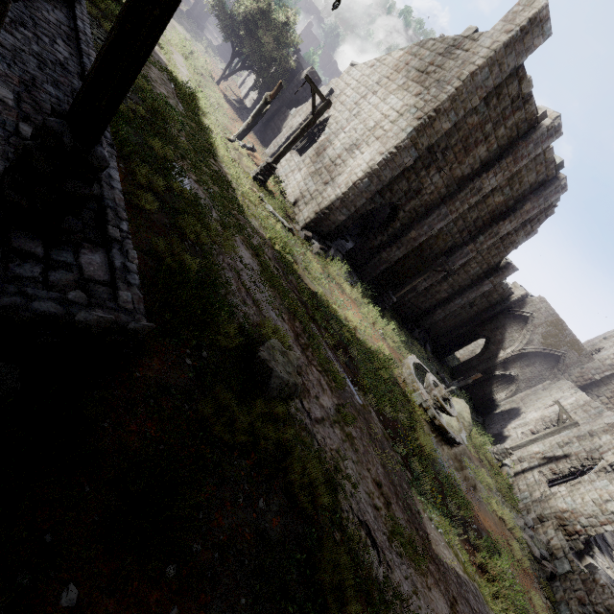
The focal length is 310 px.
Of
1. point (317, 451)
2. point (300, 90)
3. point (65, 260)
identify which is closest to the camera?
point (65, 260)

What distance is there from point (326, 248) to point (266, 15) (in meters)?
18.0

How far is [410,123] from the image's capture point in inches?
533

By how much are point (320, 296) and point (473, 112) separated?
1110 centimetres

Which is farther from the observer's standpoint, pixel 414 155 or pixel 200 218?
pixel 414 155

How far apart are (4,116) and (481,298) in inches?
1109

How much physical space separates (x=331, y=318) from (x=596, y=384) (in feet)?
89.3

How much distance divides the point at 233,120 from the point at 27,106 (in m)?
18.5

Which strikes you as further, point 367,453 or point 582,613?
point 582,613

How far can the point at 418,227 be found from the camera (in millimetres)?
17484

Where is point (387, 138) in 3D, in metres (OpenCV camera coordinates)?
(3.70, -7.78, 14.19)

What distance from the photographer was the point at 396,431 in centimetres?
938

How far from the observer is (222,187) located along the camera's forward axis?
426 inches

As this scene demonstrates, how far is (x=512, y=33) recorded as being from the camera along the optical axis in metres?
11.5

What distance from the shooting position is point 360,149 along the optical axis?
51.6 ft

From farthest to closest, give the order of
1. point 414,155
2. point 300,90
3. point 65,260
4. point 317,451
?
point 300,90, point 414,155, point 317,451, point 65,260

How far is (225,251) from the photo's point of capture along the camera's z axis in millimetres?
7961

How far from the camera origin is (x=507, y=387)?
27.6 meters

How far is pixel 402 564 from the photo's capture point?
19.1 ft

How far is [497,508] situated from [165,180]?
15689 mm

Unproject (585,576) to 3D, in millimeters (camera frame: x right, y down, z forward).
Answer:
(9575, 9245, 10547)

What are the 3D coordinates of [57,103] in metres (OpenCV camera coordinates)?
(-4.27, -3.48, 5.25)

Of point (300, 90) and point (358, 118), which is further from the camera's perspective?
point (300, 90)
